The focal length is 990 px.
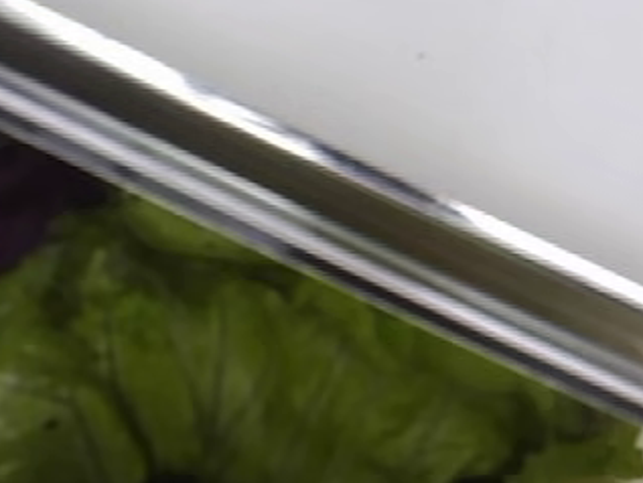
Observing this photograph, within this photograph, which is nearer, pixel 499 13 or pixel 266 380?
pixel 266 380

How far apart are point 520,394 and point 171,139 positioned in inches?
1.99

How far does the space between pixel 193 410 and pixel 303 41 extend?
0.180 ft

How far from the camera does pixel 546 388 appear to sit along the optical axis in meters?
0.113

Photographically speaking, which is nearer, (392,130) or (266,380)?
(266,380)

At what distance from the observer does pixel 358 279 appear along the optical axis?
3.99 inches

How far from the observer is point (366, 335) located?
114 millimetres

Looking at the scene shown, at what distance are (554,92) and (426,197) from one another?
2.3cm

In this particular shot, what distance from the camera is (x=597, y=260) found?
142 millimetres

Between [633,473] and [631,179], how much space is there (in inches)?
1.63

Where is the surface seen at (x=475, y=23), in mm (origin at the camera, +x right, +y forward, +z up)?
(21, 136, 30)

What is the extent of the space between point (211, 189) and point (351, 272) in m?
0.017

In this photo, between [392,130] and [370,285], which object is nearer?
[370,285]

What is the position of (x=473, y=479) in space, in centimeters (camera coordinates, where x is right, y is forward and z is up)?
(1.8, 11.4, -2.8)

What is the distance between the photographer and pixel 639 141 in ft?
0.454

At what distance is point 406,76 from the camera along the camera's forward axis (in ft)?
0.454

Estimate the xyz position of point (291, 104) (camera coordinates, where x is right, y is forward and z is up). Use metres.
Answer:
(-0.004, 0.140, 0.019)

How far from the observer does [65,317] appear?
11.4cm

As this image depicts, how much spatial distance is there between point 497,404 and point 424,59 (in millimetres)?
51

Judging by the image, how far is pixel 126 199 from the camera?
0.387 ft

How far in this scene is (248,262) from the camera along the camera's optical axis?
4.61 inches
